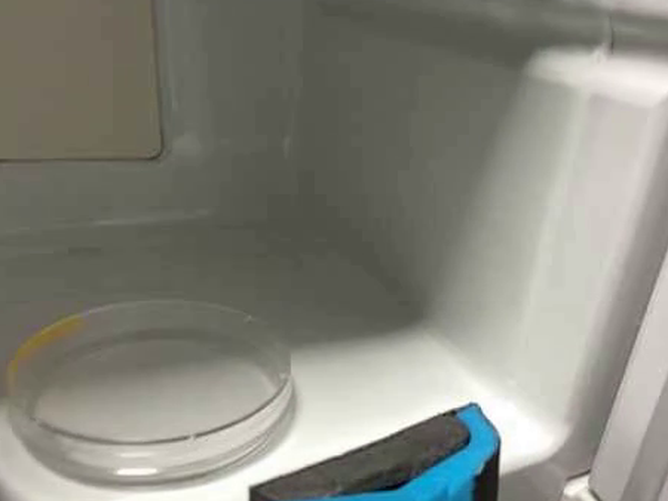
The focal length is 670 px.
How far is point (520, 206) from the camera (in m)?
0.26
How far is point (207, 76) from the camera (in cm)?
40.4
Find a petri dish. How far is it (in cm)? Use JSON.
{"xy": [135, 392], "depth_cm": 25.8}
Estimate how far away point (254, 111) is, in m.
0.43
